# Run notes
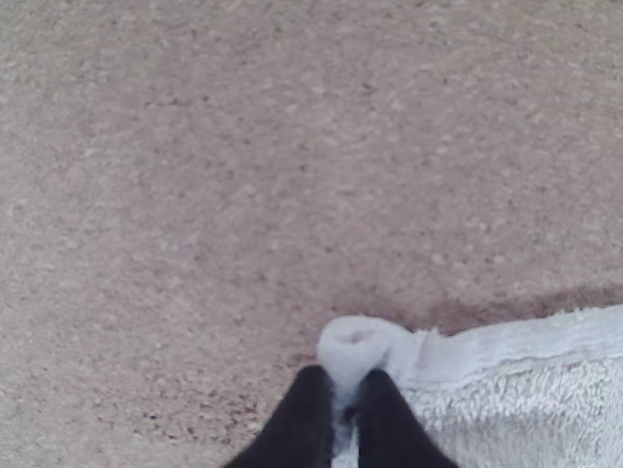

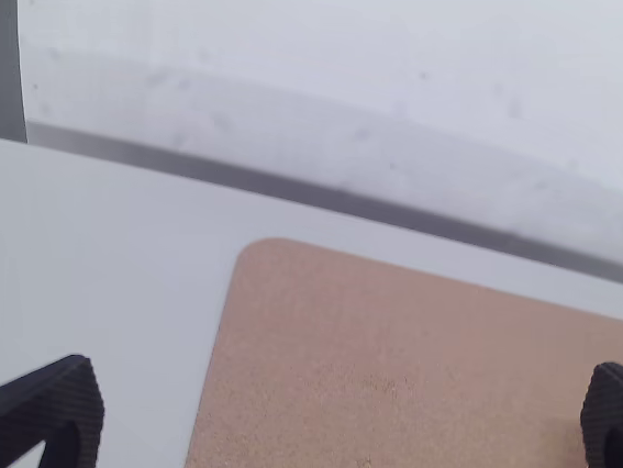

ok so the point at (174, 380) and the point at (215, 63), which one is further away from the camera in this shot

the point at (215, 63)

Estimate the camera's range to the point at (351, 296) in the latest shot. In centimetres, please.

Close to 47.6 cm.

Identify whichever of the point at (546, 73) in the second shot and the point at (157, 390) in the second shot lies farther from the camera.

Looks like the point at (546, 73) in the second shot.

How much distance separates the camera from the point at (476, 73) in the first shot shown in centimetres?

Estimated at 9.0 cm.

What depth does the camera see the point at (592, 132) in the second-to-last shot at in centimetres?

It's 9.0 cm away.

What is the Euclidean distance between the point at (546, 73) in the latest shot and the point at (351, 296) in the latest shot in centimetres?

About 27.8 cm apart.

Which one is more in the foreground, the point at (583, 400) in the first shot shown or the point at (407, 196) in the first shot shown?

Looks like the point at (407, 196) in the first shot shown.

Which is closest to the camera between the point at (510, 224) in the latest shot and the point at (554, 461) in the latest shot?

the point at (554, 461) in the latest shot

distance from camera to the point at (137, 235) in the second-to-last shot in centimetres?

10.2 cm from the camera.

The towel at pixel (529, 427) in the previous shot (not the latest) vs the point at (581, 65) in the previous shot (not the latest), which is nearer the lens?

The point at (581, 65) in the previous shot (not the latest).

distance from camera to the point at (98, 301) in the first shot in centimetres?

Looks like 10.6 cm.

